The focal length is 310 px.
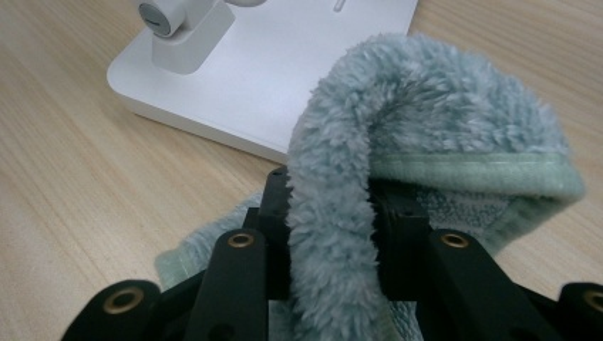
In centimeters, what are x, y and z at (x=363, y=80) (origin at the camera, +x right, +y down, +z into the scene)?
(1.4, -2.1, 7.2)

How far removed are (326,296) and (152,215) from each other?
87 mm

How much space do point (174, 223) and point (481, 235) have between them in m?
0.11

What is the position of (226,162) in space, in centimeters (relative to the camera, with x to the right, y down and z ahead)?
(-3.2, -0.3, 13.5)

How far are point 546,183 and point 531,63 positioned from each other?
0.427 feet

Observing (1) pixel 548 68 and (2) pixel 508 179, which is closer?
(2) pixel 508 179

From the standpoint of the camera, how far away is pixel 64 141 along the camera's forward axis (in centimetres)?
13.9

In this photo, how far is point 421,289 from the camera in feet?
0.23

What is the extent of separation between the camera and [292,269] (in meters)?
0.07

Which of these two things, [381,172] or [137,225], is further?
[137,225]

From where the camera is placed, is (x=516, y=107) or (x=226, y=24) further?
(x=226, y=24)

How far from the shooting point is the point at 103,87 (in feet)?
0.51

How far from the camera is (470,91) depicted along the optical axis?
7.5cm

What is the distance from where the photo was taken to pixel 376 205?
0.254ft

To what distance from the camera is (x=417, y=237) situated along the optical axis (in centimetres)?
7.2

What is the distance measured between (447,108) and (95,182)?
0.444 feet

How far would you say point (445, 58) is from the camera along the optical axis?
0.248 feet

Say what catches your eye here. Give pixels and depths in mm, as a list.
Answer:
- fluffy pale blue-green cloth (427, 121): 79 mm
